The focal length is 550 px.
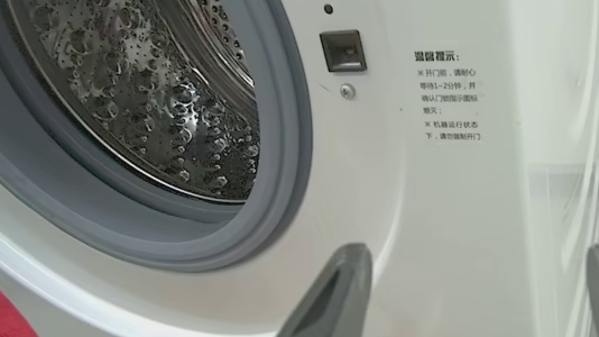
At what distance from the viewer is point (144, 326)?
0.501 m

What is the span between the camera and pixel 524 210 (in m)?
0.260

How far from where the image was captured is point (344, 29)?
28.0 centimetres

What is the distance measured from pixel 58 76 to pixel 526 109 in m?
0.434

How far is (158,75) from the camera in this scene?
67.6cm

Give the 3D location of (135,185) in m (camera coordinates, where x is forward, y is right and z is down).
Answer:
(0.530, -0.136, 0.016)

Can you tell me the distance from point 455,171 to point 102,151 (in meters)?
0.374

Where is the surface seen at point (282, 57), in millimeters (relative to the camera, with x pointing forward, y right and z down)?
(304, -7, -57)

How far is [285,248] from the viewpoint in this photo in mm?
386

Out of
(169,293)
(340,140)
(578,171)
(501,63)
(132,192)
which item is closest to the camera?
(501,63)

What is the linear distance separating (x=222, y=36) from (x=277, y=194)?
41.2cm

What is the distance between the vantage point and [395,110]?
0.908 feet

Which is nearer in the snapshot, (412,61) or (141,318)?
(412,61)

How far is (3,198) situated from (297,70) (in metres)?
0.315

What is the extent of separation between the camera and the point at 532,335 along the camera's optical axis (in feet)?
0.976

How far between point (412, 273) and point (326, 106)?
0.350 feet

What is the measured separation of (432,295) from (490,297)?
0.118ft

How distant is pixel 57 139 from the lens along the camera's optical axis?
0.529 m

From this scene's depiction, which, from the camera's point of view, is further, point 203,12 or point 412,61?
point 203,12

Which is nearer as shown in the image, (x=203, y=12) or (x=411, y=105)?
(x=411, y=105)

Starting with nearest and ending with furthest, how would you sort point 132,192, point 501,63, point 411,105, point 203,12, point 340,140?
point 501,63 → point 411,105 → point 340,140 → point 132,192 → point 203,12

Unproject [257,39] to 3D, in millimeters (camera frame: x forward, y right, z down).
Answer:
(304, -19, -65)

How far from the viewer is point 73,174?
51.2 centimetres
